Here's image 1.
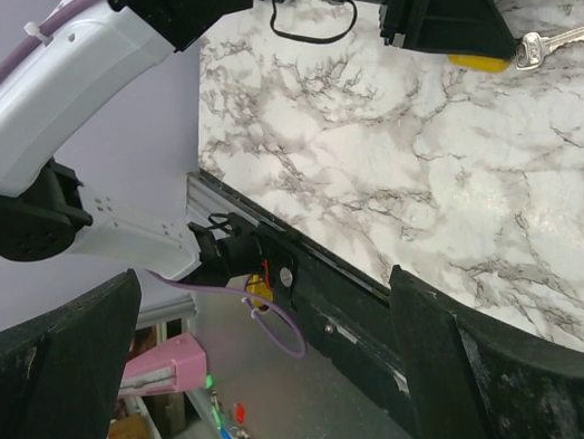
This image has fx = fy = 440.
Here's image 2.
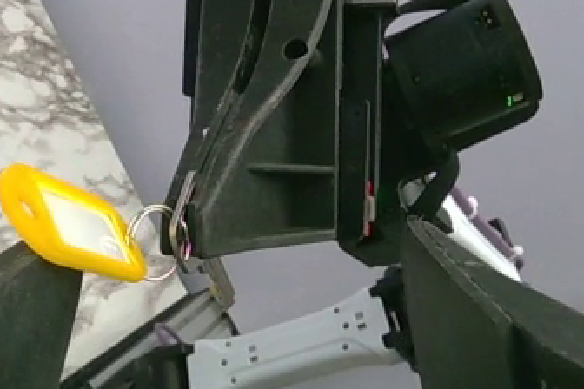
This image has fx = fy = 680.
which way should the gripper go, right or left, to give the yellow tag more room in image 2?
right
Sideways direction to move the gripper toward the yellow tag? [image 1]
right
